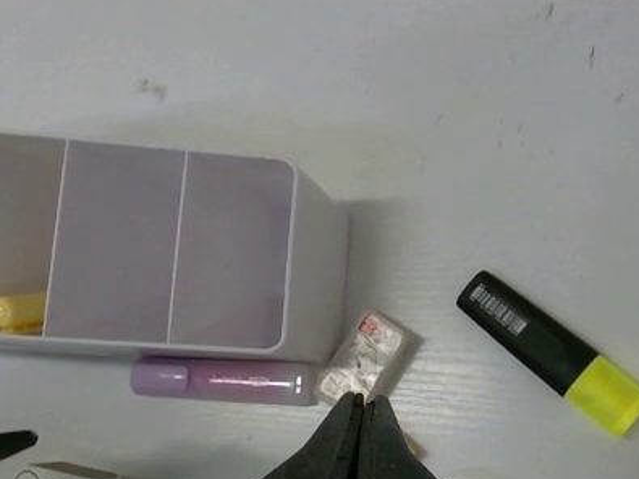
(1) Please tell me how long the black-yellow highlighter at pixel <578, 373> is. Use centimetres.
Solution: Roughly 10.4 centimetres.
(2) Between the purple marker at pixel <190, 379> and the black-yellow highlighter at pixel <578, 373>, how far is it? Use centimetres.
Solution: Roughly 21.7 centimetres.
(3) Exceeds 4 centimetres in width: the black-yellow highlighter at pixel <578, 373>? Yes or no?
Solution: No.
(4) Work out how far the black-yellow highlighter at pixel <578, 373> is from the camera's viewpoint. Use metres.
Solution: Roughly 0.301 metres.
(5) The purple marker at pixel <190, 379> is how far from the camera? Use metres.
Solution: Roughly 0.369 metres.
